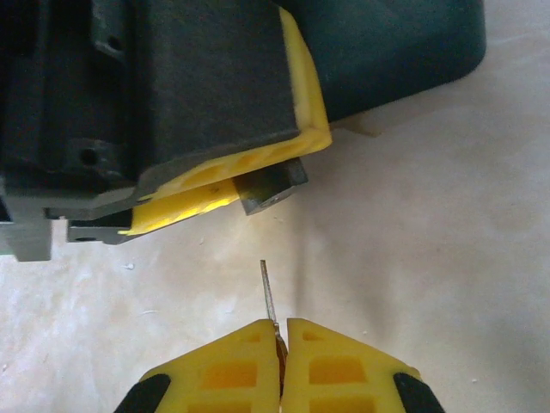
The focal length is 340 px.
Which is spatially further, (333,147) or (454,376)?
(333,147)

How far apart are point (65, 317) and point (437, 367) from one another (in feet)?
0.617

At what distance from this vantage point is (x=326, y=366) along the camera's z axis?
0.235ft

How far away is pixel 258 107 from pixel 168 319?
108 millimetres

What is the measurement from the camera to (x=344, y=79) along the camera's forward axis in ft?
0.392

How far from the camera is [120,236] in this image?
107mm

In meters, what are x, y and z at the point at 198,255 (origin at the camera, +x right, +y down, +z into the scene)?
(-0.035, 0.021, 0.152)

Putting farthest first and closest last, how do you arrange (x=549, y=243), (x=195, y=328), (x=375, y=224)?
(x=195, y=328) → (x=375, y=224) → (x=549, y=243)

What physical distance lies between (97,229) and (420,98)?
0.119 m

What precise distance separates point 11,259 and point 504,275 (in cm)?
31.3

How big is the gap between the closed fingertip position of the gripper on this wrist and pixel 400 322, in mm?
36

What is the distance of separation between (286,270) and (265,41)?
3.03 inches

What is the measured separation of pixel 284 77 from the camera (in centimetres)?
7.9

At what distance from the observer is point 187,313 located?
14.1cm

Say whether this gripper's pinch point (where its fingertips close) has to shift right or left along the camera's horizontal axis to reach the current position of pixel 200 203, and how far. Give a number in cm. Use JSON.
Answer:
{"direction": "left", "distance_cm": 2.6}

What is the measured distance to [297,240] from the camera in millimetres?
128

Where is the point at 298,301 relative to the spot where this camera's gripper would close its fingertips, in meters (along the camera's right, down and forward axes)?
(0.007, -0.004, 0.023)

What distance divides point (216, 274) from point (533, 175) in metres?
0.114

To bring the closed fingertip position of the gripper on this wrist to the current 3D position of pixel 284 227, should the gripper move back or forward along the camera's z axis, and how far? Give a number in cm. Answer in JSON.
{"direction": "forward", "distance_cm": 4.0}

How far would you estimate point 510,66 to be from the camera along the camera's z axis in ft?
0.369

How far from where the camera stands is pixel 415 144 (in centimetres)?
11.9

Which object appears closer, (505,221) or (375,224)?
(505,221)

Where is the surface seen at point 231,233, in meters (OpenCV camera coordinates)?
(-0.019, 0.010, 0.147)

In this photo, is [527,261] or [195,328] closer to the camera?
[527,261]

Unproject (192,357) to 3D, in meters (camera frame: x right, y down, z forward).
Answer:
(-0.017, 0.031, 0.070)

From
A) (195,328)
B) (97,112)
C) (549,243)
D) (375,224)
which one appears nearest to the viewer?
(97,112)

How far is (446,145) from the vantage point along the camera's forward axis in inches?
4.43
